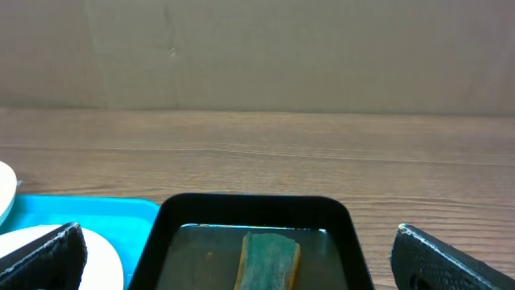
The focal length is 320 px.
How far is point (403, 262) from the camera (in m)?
0.089
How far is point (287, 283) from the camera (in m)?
0.266
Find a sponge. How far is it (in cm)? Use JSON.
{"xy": [271, 252], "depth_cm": 28.5}
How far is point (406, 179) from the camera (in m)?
0.428
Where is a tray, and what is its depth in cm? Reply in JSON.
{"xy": [117, 217], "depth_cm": 37.0}
